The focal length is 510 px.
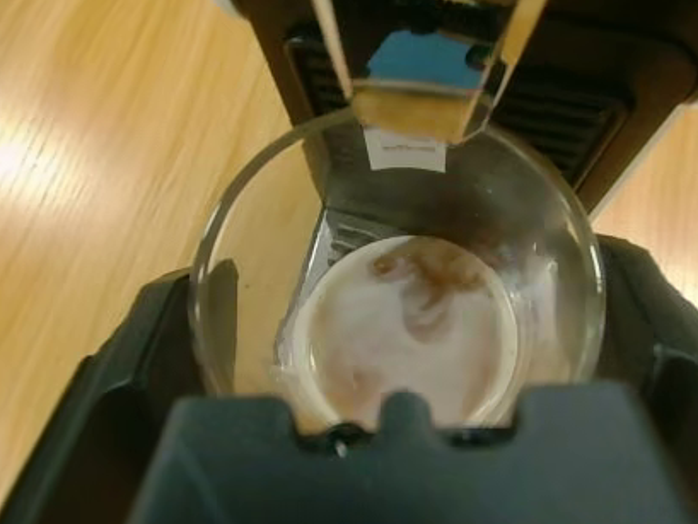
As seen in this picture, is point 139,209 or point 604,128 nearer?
point 604,128

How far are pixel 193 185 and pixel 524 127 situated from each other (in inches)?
6.25

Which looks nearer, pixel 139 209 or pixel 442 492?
pixel 442 492

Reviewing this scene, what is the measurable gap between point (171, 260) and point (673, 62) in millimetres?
187

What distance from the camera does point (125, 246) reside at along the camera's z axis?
0.221 metres

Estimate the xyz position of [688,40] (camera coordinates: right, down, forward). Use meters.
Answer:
(0.055, -0.036, 0.079)

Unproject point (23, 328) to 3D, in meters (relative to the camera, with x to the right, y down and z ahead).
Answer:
(-0.130, 0.027, 0.212)

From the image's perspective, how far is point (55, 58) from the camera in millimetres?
260

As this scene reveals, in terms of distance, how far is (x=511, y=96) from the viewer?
10.2 cm

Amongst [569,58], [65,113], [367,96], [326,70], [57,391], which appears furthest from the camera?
[65,113]

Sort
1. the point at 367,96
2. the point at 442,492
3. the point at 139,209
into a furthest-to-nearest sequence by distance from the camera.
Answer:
the point at 139,209 → the point at 367,96 → the point at 442,492

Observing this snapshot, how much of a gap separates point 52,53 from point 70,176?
0.071 m

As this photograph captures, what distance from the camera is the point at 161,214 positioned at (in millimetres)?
224

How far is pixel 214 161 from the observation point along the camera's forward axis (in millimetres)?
231

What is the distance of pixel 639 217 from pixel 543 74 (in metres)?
0.136

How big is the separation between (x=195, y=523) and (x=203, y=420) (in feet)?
0.038

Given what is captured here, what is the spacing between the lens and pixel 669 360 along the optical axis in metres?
0.073

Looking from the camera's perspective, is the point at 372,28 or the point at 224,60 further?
the point at 224,60

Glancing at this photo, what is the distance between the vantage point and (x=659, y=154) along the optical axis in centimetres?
21.1

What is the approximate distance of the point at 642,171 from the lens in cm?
20.8

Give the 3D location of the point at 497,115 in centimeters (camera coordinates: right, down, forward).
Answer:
(3.2, -3.1, 10.8)

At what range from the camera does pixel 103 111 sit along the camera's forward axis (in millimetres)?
246
